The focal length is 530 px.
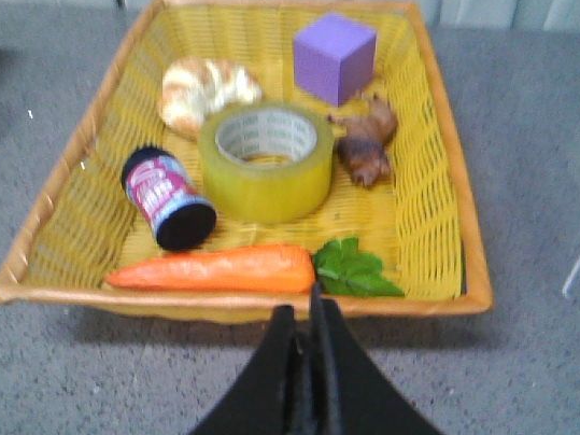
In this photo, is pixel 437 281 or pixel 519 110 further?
pixel 519 110

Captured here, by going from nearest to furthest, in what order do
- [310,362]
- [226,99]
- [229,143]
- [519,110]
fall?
1. [310,362]
2. [229,143]
3. [226,99]
4. [519,110]

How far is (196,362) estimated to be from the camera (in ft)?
1.146

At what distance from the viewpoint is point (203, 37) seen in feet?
1.871

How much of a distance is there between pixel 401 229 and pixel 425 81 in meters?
0.145

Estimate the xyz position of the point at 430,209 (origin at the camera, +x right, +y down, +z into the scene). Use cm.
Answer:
(10.4, -0.6, 38.9)

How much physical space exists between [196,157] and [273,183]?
119 millimetres

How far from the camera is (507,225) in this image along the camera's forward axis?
435 mm

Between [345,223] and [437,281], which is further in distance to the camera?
[345,223]

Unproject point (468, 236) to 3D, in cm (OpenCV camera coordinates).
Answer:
(11.5, 1.2, 34.2)

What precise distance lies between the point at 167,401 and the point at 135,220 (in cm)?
14.9

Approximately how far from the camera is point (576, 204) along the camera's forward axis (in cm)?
45.5

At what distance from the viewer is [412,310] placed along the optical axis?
30.6 centimetres

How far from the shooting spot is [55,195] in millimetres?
366

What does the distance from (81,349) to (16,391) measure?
1.67 inches

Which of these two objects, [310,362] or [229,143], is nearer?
[310,362]

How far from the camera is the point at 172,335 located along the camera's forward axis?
0.363 metres

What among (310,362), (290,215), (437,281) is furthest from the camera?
(290,215)

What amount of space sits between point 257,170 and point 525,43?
45.5cm

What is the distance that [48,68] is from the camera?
0.598 m

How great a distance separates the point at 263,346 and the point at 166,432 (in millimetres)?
257

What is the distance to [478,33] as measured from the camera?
0.676 meters

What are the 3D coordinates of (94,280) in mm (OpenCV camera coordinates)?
(-135, 43, 370)
